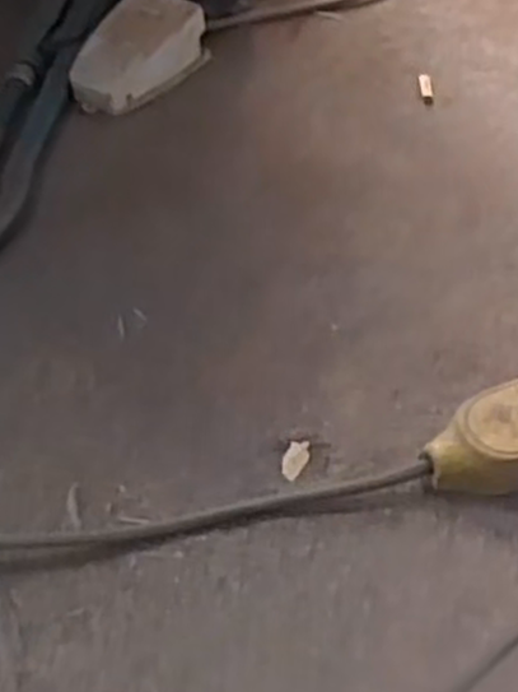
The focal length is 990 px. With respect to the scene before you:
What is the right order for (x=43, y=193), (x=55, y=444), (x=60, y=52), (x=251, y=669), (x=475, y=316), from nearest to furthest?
(x=251, y=669), (x=55, y=444), (x=475, y=316), (x=43, y=193), (x=60, y=52)

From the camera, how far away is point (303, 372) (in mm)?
605

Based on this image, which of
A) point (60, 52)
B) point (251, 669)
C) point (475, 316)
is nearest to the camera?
point (251, 669)

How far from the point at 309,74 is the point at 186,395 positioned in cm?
34.5

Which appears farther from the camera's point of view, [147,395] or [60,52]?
[60,52]

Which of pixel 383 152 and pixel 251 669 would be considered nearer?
pixel 251 669

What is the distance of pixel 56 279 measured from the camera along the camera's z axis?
0.648 metres

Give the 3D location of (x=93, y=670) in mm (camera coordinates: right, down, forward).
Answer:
(-79, 155, 472)

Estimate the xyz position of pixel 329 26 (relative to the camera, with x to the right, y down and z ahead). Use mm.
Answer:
(62, -277, 878)

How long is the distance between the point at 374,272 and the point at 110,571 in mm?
268

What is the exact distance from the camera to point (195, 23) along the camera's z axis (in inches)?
31.36

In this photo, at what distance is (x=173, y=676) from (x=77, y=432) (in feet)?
0.534

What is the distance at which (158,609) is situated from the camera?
0.495m

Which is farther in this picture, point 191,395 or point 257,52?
point 257,52

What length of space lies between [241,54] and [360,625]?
518 millimetres

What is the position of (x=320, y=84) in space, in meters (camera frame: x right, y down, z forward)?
(0.050, -0.208, 0.805)

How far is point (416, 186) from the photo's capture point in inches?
28.66

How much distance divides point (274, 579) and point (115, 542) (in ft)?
0.280

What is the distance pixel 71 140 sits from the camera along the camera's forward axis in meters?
0.751

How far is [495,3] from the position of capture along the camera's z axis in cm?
92.3

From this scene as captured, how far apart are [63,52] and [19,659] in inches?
19.91

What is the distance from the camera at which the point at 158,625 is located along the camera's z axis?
48.9 cm

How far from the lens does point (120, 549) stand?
0.517 metres
